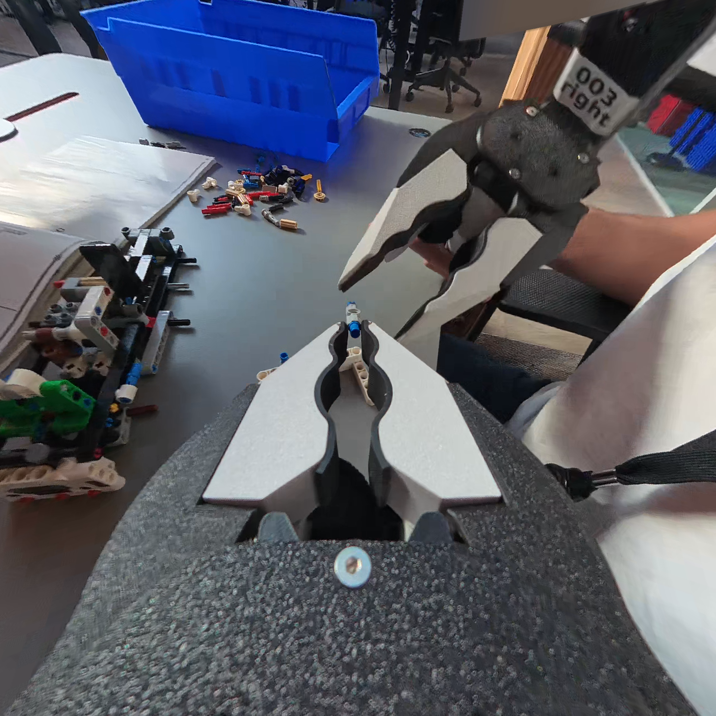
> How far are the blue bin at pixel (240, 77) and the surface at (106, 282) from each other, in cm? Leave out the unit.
30.4
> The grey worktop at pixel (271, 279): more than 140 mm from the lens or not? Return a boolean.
true
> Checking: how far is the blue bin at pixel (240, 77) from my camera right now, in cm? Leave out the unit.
33.3
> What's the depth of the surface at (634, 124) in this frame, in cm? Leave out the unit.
276.3
